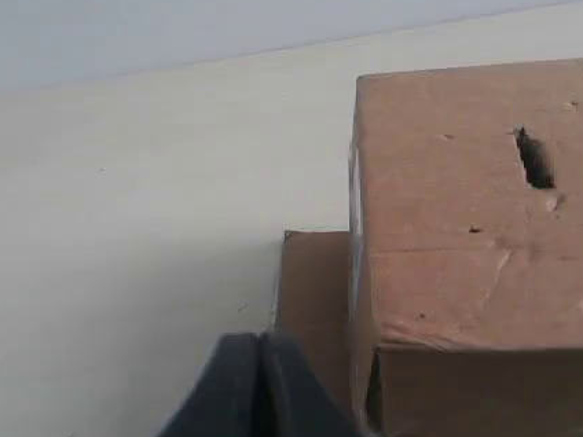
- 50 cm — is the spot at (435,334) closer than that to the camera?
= Yep.
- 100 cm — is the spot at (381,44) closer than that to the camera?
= Yep.
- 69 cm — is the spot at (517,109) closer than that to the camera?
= Yep.
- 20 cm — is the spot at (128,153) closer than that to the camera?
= Nope.
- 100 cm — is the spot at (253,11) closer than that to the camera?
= Yep.
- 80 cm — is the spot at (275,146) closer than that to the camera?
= Yep.
